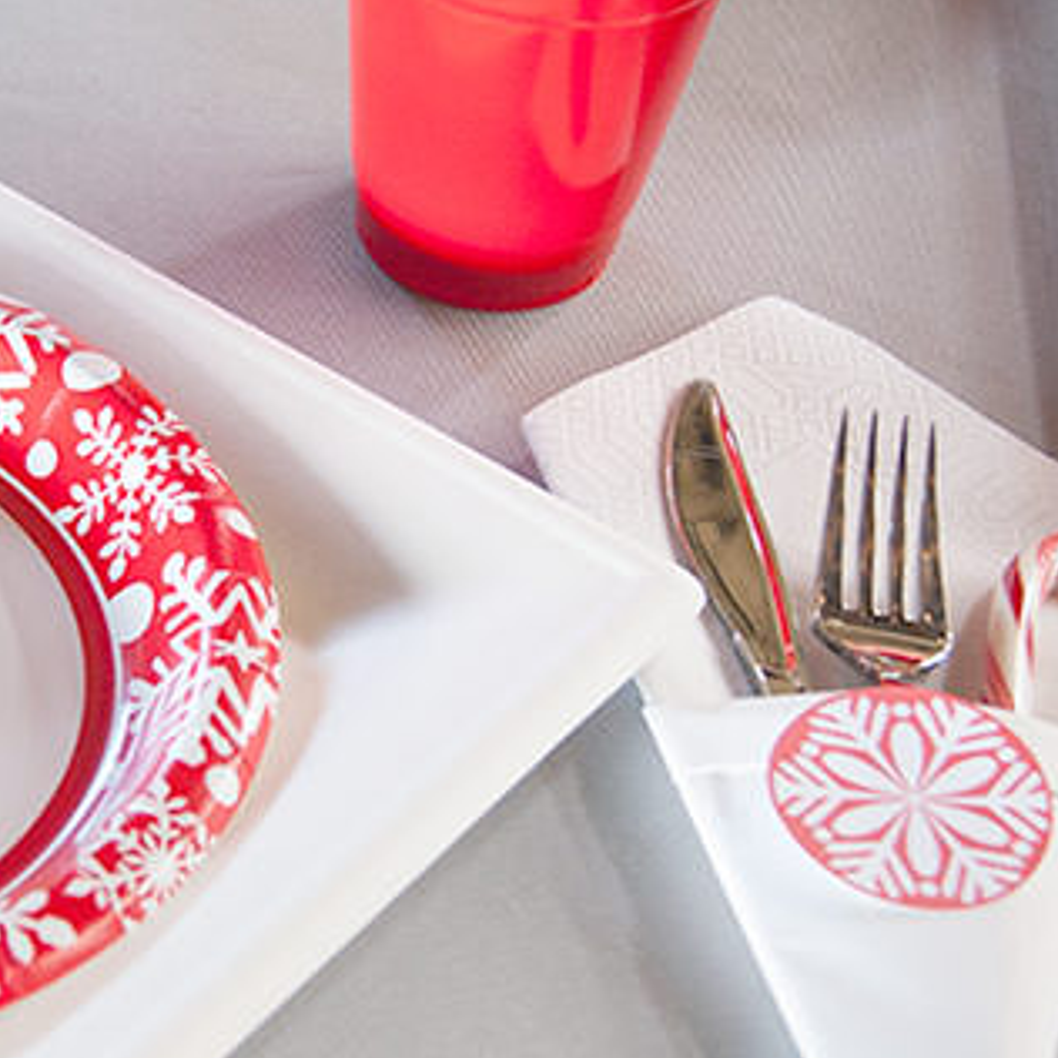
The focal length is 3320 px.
### For my lab report, what is the width of the silver fork near [902, 580]?
Approximately 0.021 metres

